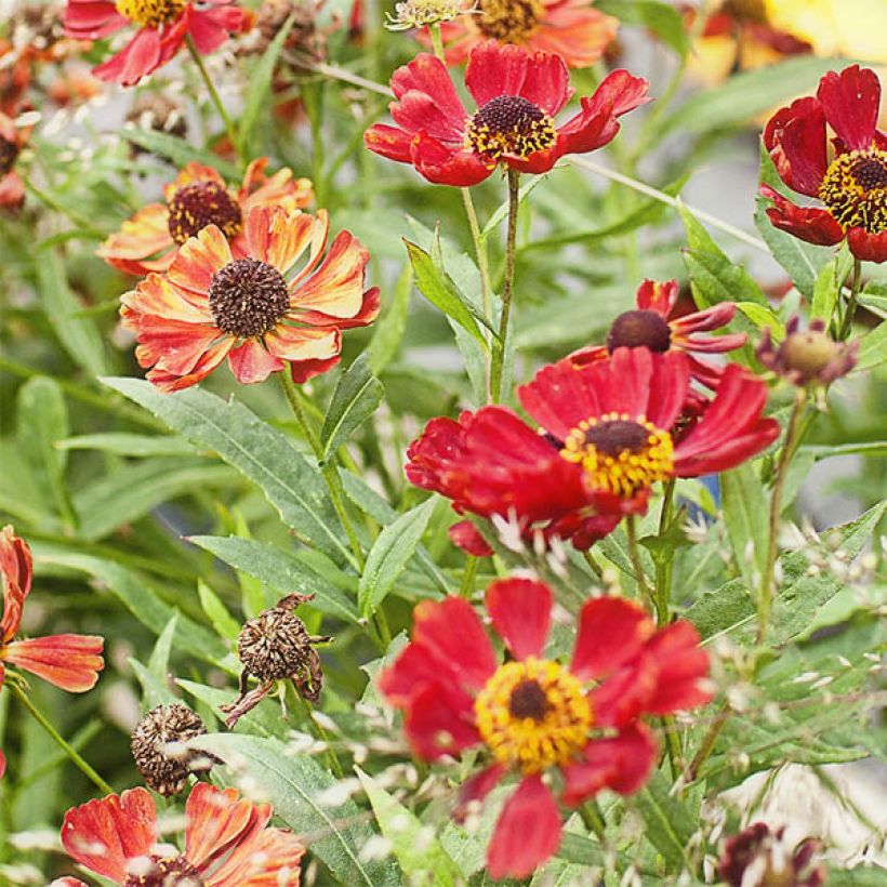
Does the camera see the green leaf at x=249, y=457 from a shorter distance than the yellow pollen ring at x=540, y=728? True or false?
False
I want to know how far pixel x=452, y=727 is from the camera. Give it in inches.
11.7
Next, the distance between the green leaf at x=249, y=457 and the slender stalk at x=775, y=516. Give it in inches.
5.6
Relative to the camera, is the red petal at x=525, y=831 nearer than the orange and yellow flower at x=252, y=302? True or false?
True
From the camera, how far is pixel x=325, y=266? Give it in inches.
16.3
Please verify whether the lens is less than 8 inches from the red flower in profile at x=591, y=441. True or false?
False
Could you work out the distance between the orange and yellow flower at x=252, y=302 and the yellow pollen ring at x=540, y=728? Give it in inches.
5.5
